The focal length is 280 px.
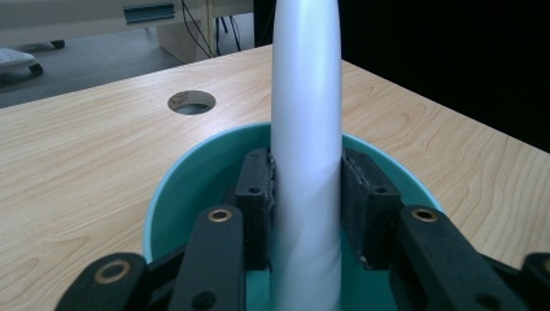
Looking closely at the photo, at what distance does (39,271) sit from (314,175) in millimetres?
172

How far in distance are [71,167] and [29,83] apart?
5.168ft

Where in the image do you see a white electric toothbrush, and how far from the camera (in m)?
(306, 130), 0.085 m

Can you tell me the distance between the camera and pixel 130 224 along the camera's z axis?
18.5 centimetres

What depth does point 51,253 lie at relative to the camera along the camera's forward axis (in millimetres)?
165

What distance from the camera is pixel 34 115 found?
25.6 centimetres

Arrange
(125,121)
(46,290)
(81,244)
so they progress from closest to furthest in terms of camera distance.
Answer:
(46,290)
(81,244)
(125,121)

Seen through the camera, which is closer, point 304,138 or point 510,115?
point 304,138

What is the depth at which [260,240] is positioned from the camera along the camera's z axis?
0.073 m

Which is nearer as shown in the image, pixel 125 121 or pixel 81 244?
pixel 81 244

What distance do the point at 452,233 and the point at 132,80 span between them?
0.344m

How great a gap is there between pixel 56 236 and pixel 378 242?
0.633ft

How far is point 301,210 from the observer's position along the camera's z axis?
85 mm

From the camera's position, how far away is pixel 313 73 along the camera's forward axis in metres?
0.087

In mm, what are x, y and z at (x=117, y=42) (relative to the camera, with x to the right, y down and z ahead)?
(-1028, -741, 1820)

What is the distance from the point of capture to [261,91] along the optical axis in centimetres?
33.0

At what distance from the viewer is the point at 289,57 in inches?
3.53

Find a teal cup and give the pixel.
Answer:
[195,180]

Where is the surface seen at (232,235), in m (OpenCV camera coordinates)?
(-0.009, 0.017, 0.061)
